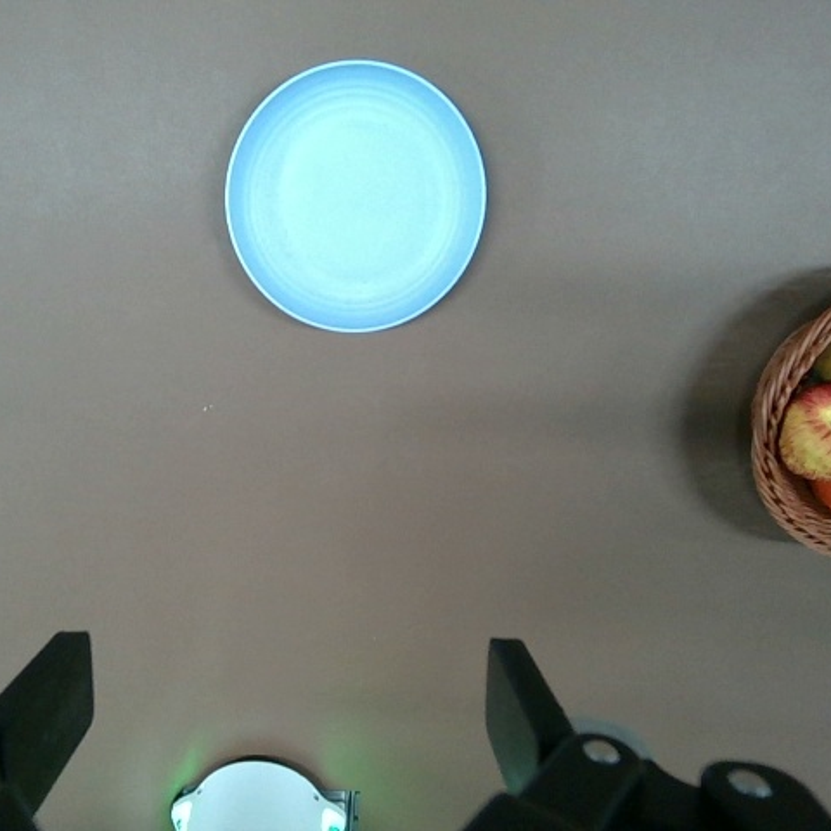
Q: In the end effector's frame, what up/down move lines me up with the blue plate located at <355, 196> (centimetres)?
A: It's 20.8 centimetres up in the gripper's frame.
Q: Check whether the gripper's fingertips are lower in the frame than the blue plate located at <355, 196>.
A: Yes.
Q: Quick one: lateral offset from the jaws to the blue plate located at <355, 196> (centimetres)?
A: About 2.8 centimetres right.
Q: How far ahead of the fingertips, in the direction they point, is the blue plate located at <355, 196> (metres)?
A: The blue plate located at <355, 196>: 0.385 metres.
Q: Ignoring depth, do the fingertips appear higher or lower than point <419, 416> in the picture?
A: The fingertips are lower in the picture.
